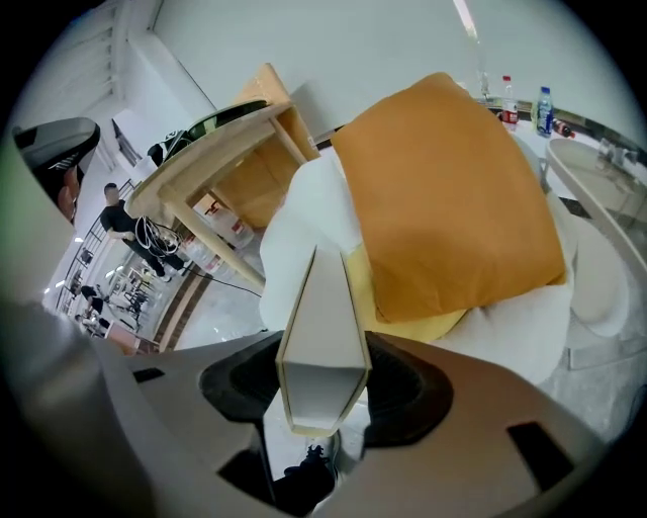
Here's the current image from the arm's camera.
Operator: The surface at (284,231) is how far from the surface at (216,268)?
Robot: 118.4 cm.
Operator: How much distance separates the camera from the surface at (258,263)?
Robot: 139.2 cm.
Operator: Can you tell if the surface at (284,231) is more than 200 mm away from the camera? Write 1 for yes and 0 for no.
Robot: 1
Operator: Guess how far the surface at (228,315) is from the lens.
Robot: 117.9 cm.
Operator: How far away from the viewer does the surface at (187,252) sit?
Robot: 108.0 cm.
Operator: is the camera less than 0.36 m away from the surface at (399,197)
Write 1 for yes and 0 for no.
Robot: 1
